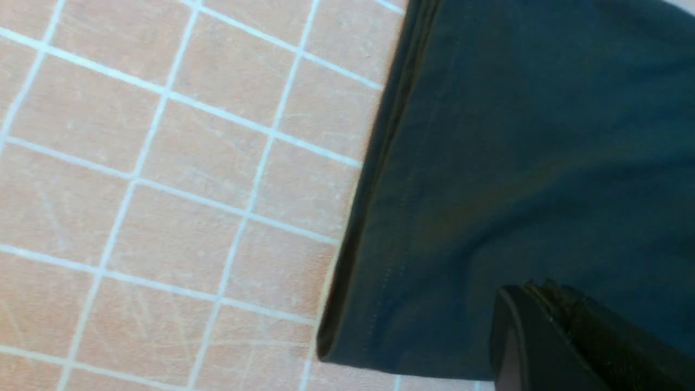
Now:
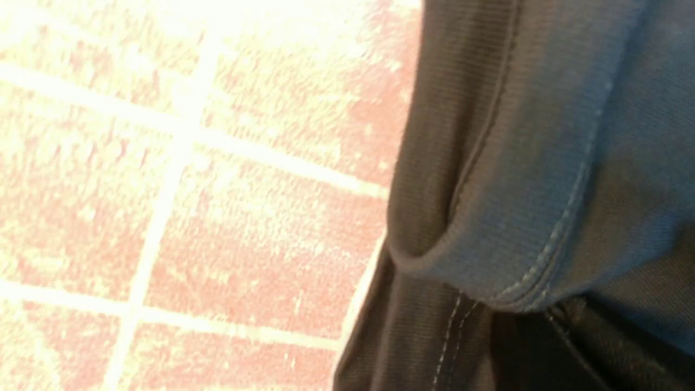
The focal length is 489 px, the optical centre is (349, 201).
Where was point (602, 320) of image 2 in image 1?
on the gripper
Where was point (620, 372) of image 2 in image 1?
on the gripper
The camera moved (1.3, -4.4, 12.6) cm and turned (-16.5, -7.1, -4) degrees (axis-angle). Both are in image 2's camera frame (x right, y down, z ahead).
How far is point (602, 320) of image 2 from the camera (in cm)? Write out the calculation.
In image 1: it moves with the camera, so can't triangulate
Depth ≈ 9.4 cm
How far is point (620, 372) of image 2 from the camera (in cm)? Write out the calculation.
In image 1: it moves with the camera, so can't triangulate
Depth ≈ 8.7 cm
